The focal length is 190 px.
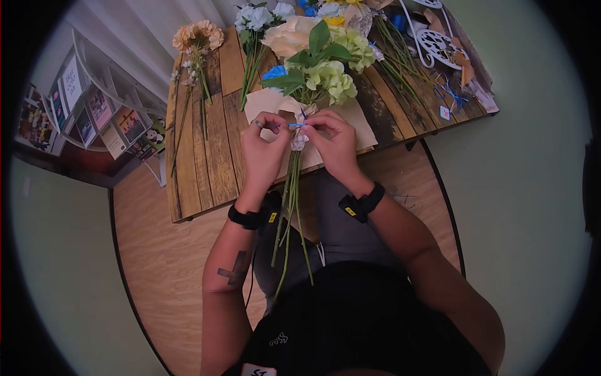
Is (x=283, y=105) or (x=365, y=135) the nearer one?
(x=283, y=105)

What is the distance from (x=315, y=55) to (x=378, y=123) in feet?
0.787

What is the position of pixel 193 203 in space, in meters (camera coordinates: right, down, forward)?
(-0.299, 0.044, 0.452)

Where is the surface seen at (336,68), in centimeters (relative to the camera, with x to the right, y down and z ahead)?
(5.6, -20.9, 28.8)

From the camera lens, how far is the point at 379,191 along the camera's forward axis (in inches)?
13.86

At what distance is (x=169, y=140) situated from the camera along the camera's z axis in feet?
1.673

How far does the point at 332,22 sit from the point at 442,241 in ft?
4.241

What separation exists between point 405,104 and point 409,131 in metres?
0.087

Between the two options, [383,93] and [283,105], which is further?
[383,93]

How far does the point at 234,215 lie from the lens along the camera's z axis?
0.333m

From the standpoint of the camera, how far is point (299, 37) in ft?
0.775

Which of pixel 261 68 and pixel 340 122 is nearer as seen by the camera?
pixel 340 122

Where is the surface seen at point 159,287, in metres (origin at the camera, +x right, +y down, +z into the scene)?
(-1.277, 0.876, 1.160)

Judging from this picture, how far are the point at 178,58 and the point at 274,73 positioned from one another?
704 millimetres

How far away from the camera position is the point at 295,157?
15.11 inches

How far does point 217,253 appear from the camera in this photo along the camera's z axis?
331 mm

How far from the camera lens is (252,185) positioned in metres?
0.328

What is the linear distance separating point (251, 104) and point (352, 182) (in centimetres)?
34.4

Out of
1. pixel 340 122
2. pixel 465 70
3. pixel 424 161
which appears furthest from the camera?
pixel 424 161

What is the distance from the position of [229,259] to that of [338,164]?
10.70 inches

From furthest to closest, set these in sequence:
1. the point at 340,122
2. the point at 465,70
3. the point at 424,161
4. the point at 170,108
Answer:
1. the point at 424,161
2. the point at 170,108
3. the point at 465,70
4. the point at 340,122

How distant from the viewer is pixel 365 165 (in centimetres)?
103.1

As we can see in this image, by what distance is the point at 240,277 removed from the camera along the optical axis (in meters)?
0.350
